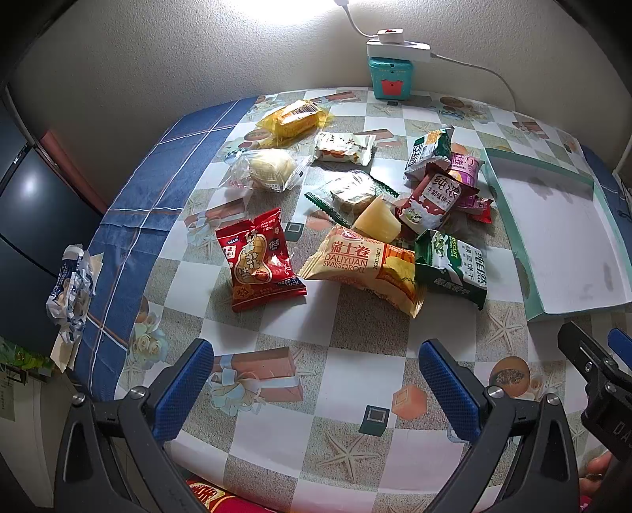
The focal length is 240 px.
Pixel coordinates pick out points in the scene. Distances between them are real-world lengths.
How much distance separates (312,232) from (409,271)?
0.112m

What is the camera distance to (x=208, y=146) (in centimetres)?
39.1

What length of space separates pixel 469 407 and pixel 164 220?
401 millimetres

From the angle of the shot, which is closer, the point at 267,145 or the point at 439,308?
the point at 439,308

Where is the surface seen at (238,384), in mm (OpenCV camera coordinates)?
(-69, 103, 196)

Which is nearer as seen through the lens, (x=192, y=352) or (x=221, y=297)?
(x=192, y=352)

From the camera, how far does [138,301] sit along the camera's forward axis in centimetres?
26.0

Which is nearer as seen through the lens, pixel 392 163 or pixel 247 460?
pixel 247 460

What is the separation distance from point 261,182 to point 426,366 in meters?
0.255

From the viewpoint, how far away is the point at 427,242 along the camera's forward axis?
0.617 feet

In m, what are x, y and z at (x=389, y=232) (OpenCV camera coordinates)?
(0.069, -0.036, 0.216)

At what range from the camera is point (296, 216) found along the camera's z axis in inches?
10.67

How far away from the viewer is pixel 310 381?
189 mm

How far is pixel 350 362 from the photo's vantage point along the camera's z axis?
19.1 centimetres

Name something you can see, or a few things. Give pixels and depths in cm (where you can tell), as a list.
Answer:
- orange Swiss roll pack (365, 266): 18.5 cm
- dark red biscuit pack (432, 199): 20.7 cm
- empty teal-rimmed shallow box (560, 233)
- green biscuit pack (454, 268): 17.2 cm
- red peanut packet (259, 260): 21.2 cm
- crumpled wrapper (71, 287)

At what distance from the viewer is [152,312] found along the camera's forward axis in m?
0.248

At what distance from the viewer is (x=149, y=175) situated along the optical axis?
1.324 ft

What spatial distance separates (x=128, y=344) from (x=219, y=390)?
156 millimetres
